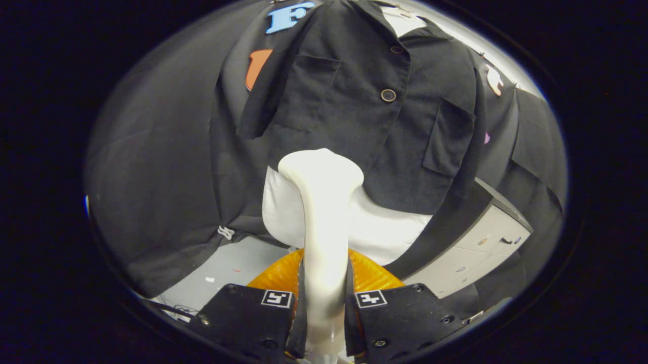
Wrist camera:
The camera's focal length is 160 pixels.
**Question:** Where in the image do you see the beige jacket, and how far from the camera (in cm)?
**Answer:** I can't tell, because I don't see any beige jacket.

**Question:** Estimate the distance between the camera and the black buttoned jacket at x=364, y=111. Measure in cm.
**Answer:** 21 centimeters.

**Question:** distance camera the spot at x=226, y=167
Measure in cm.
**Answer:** 80 centimeters.

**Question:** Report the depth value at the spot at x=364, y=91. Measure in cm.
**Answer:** 20 centimeters.

